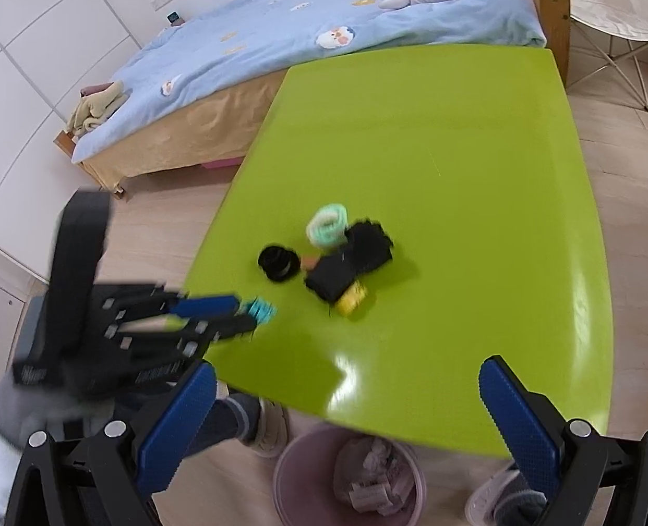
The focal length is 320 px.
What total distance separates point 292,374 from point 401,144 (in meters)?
0.277

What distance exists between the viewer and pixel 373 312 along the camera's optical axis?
26.4 centimetres

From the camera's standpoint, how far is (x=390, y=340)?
246mm

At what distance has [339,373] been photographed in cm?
24.9

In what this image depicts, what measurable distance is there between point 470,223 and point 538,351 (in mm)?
129

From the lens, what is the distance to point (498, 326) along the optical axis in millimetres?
219

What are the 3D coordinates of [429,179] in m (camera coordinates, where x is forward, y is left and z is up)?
(0.311, -0.108, 0.088)

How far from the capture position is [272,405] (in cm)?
61.1

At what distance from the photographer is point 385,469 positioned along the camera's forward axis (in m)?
0.483

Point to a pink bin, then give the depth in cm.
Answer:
(294, 513), 36.1 cm

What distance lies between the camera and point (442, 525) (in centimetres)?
41.1

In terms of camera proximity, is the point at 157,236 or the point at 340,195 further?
the point at 157,236

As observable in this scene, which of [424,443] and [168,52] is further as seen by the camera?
[168,52]

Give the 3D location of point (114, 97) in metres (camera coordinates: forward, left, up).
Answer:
(1.081, 0.960, 0.751)

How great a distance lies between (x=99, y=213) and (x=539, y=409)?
0.634ft

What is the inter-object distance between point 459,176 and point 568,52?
1.341 feet

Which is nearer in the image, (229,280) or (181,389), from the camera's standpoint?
(181,389)

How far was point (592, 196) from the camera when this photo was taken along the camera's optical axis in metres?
0.240
